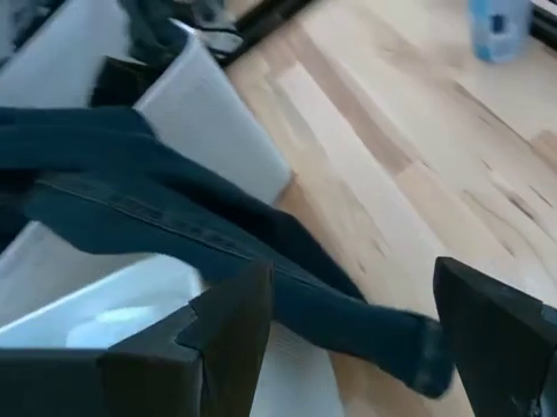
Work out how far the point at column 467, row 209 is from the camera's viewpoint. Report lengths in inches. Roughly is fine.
approx. 14 inches

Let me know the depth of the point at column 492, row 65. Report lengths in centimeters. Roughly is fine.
approx. 42 centimeters

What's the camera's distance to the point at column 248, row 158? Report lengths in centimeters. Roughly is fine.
approx. 41 centimeters

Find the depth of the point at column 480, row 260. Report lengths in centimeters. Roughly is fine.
approx. 34 centimeters

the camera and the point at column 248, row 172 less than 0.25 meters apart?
no

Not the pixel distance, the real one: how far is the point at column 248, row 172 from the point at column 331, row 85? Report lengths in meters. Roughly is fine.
approx. 0.21 meters

